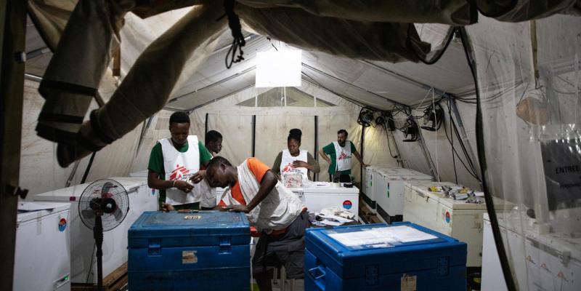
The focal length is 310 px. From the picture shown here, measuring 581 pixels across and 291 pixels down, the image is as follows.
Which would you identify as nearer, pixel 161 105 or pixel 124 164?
pixel 161 105

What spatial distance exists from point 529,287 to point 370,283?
570 millimetres

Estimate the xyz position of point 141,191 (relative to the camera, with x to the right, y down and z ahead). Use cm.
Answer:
(-157, 48, 323)

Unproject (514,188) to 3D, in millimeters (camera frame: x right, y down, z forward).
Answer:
(805, 155, 1104)

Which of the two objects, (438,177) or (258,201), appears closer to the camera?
(258,201)

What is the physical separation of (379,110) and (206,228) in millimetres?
5311

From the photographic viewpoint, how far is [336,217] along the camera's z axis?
9.52ft

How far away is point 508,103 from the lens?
1142 mm

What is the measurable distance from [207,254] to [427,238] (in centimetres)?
117

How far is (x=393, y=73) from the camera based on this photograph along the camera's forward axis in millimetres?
3334

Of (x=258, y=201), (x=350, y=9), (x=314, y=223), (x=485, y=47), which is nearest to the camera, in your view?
(x=350, y=9)

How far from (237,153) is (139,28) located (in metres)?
6.07

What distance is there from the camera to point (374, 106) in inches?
245

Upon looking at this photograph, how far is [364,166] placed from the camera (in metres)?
6.34

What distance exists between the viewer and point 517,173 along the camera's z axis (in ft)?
3.67

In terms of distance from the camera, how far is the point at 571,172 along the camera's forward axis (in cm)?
120

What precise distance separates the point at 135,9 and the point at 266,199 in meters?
1.68

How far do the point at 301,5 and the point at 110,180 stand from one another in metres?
2.06

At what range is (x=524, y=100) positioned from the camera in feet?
3.83

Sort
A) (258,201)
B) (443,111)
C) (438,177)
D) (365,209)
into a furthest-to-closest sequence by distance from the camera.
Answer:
(365,209) > (438,177) > (443,111) > (258,201)

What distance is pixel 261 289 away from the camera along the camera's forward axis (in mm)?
2340

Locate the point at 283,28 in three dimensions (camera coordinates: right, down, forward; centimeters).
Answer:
(-2, -41, 108)

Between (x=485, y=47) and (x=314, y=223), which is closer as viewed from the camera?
(x=485, y=47)
